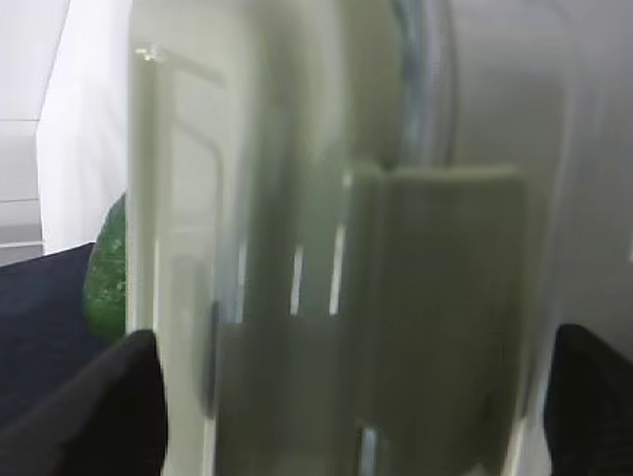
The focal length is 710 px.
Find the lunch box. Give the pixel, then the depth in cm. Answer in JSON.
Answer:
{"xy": [327, 269], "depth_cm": 9.1}

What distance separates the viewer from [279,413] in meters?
0.101

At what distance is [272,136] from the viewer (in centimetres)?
9.4

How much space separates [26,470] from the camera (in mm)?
79

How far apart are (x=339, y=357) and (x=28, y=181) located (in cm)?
116.3

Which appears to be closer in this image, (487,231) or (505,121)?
(487,231)

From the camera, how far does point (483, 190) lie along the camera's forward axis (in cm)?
9.0

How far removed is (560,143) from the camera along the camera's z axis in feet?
0.397

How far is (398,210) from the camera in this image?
87 millimetres

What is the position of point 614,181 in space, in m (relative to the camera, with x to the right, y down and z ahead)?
(0.047, -0.009, 0.109)

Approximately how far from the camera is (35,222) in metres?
1.359

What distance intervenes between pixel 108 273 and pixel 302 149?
0.257 meters

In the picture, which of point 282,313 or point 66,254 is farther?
point 66,254

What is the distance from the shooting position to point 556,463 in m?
0.110

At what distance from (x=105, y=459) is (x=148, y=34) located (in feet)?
0.254

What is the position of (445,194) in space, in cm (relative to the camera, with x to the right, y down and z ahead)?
(1.6, -0.5, 8.8)

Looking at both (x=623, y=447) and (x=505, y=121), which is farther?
(x=505, y=121)
